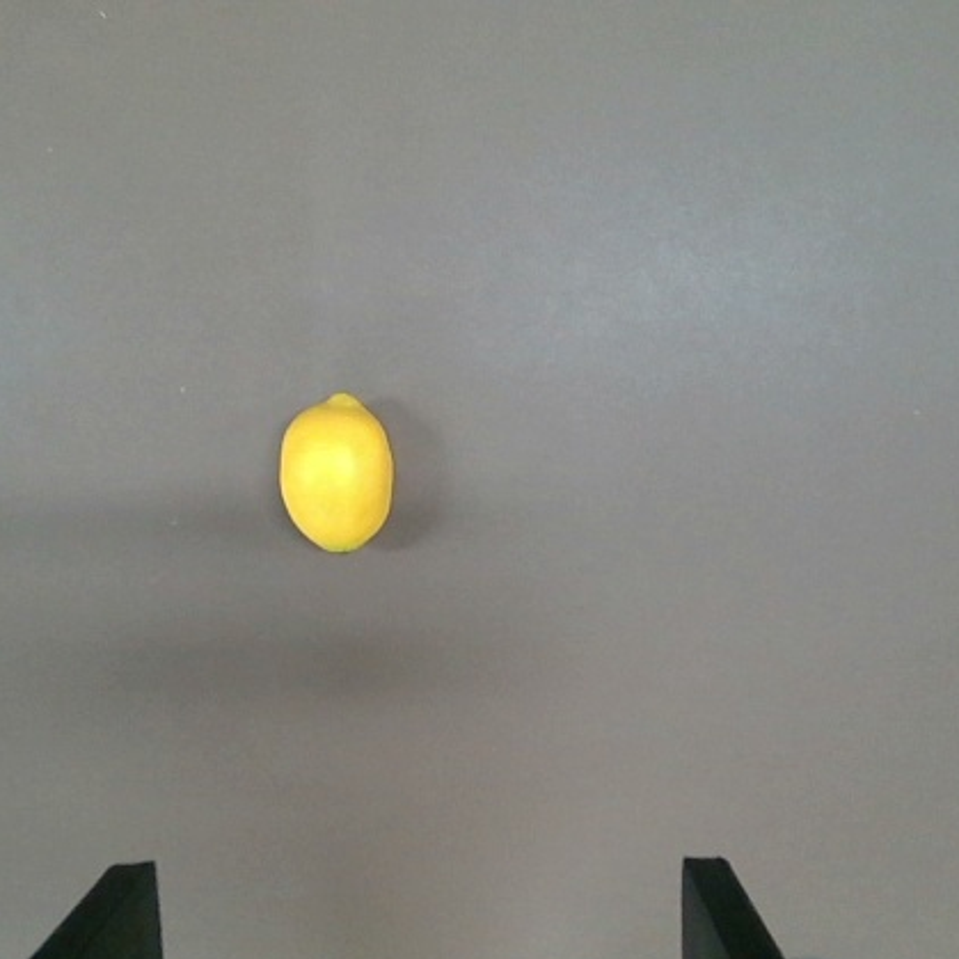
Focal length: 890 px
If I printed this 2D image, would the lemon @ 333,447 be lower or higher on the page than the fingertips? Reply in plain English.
The lemon @ 333,447 is higher in the 2D image.

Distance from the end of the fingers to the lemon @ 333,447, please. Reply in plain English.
From the fingertips, the distance to the lemon @ 333,447 comes to 13.8 in.

